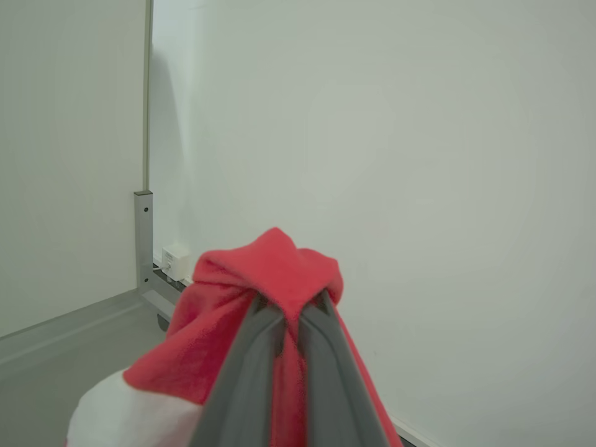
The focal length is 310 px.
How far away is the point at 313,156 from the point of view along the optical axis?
0.655 metres

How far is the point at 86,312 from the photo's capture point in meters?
0.783

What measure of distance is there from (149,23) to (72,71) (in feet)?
0.680

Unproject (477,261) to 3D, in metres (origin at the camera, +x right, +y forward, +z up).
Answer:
(0.304, 0.508, -0.063)

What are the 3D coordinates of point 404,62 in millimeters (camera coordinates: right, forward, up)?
(178, 526, 270)

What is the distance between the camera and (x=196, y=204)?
909 millimetres

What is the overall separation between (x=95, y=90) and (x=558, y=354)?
3.260ft

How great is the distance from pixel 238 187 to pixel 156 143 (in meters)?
0.369

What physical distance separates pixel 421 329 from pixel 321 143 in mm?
425

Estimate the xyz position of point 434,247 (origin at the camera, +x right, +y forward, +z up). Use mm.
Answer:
(245, 545, -43)

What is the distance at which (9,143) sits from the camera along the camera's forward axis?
0.548 m

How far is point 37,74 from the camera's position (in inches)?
21.84

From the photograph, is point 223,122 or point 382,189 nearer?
point 382,189

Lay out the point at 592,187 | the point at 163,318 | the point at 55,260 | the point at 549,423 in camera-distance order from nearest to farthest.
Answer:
the point at 592,187 → the point at 549,423 → the point at 55,260 → the point at 163,318

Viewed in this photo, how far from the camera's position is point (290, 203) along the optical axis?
71.2 cm

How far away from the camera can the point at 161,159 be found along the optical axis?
964mm

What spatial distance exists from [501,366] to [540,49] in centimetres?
50.2

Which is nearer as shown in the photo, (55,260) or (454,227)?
(454,227)

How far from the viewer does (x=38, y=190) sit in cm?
60.8

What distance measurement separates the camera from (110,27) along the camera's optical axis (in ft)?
2.068

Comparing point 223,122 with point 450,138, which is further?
point 223,122

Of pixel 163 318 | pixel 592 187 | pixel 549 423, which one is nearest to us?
pixel 592 187

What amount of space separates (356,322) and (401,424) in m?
0.245
